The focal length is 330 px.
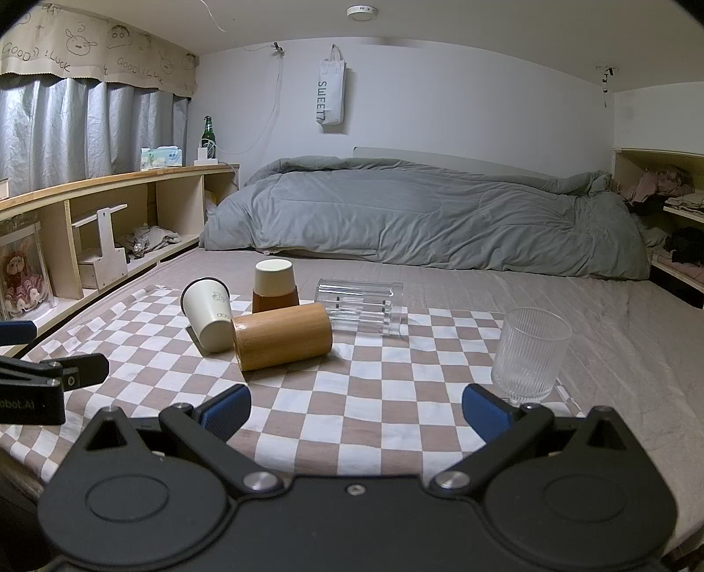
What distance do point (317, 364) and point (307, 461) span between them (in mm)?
159

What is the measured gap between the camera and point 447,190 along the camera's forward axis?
48.80 inches

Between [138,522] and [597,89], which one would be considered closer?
[138,522]

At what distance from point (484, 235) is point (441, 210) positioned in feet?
0.603

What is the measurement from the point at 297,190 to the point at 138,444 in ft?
4.017

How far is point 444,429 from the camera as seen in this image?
1.048 ft

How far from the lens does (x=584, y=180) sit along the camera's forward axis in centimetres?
126.9

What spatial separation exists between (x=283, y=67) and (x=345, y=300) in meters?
1.383

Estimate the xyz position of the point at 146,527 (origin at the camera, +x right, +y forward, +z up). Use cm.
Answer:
(-3.5, 3.6, -3.7)

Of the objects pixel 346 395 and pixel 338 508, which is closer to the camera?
pixel 338 508

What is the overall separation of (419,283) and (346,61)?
1.115 m

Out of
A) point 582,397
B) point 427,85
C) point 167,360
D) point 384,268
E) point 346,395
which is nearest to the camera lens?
point 346,395

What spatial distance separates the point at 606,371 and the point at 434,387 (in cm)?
43.4

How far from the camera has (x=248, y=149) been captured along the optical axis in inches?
55.12

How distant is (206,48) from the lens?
1125 millimetres

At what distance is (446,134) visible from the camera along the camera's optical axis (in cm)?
132.4

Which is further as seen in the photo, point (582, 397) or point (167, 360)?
point (582, 397)

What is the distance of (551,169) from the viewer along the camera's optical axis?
1322 millimetres

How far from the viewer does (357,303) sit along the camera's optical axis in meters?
0.499

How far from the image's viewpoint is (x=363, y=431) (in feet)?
1.032

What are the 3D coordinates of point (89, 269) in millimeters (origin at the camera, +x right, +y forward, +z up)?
(-700, 631, 92)

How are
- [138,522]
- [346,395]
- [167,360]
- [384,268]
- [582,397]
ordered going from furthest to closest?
[384,268]
[582,397]
[167,360]
[346,395]
[138,522]

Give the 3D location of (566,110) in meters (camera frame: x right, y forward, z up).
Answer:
(1.041, 1.184, 0.981)
